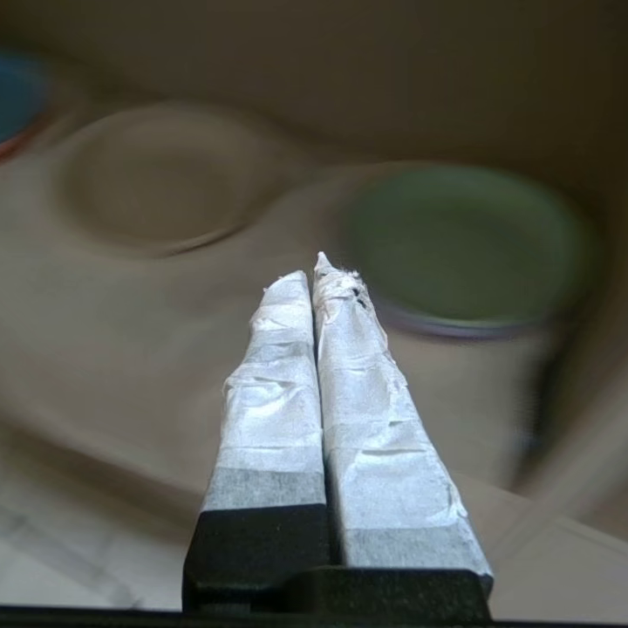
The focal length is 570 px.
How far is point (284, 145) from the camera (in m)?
0.605
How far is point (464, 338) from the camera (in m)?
0.406
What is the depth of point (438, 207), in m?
0.487
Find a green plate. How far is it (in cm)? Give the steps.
Position in the image: (467, 249)
Edges: (340, 244), (590, 262)
Size in pixels = √((590 - 340)² + (262 - 244)²) = 251 px
Actual size ≈ 18.6 cm
Distance from the camera = focal length · actual size / size in pixels = 570 · 18.6 / 251 = 42.2 cm
